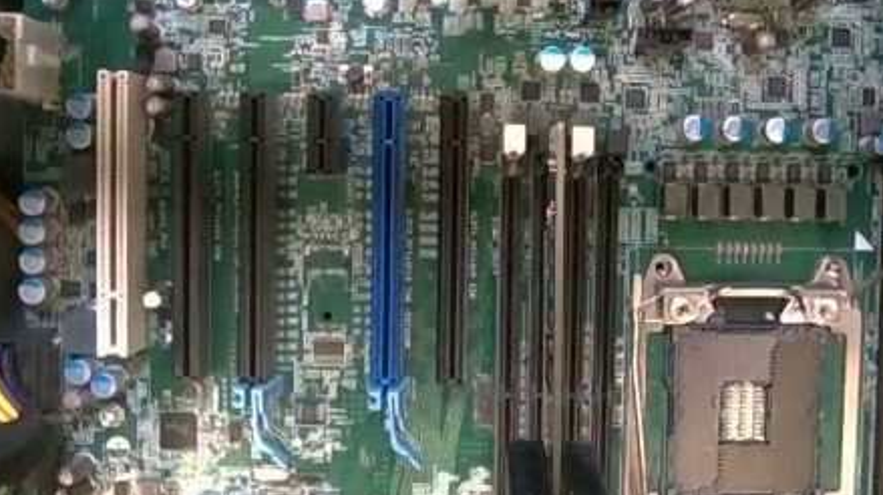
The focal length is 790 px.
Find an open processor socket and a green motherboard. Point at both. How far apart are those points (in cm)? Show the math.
Open processor socket: at (749, 399), depth ~ 25.6 cm
Green motherboard: at (314, 35), depth ~ 25.0 cm
Difference in the image plane ~ 18.2 cm
Depth difference = 25.6 - 25.0 = 0.6 cm
Total distance = sqrt(difference in the image plane**2 + depth difference**2) = sqrt(18.2**2 + 0.6**2) = 18.2 cm
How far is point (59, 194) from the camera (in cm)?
24.7
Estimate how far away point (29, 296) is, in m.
0.239
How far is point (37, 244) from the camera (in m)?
0.241
